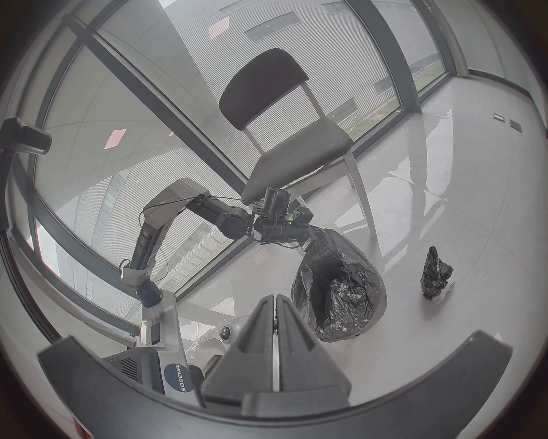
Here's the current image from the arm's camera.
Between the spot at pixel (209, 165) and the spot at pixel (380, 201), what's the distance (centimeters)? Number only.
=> 83.6
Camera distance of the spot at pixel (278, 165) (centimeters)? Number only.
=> 42.6
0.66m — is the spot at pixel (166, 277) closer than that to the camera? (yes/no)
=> No.
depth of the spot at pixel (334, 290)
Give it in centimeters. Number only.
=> 32.8
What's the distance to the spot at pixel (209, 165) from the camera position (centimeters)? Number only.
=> 64.9
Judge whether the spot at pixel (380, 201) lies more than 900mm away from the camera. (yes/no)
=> No.
